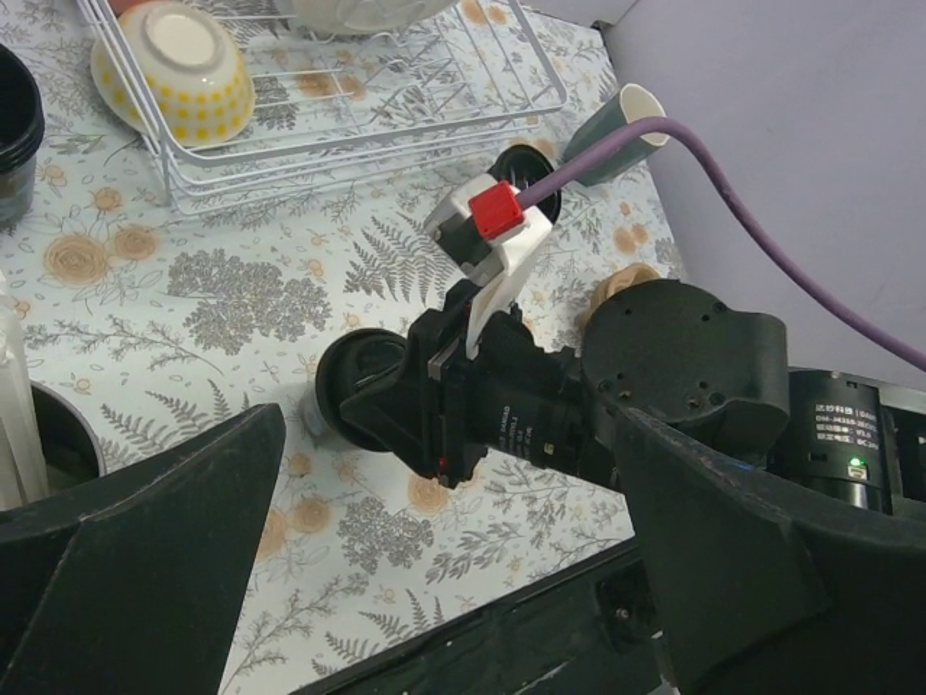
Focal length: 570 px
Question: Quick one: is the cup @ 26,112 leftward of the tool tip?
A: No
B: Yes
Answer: B

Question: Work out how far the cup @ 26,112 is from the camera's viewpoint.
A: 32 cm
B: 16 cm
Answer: A

